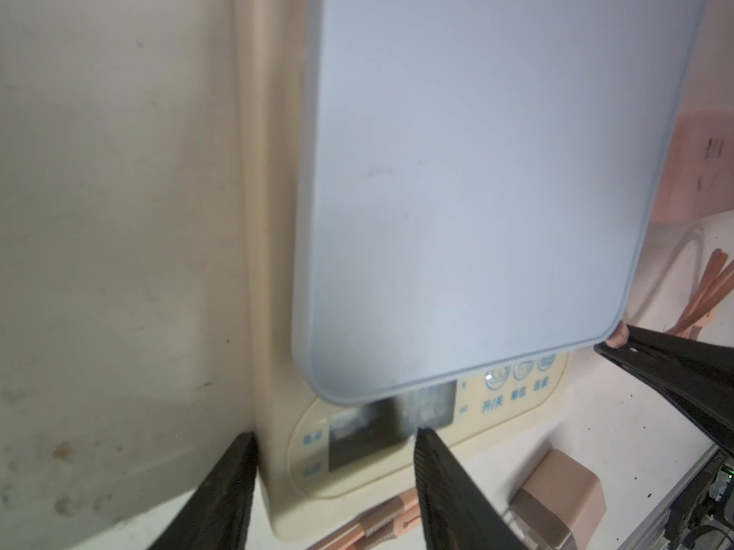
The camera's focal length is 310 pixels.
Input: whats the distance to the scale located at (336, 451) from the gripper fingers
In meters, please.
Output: Close to 0.007 meters.
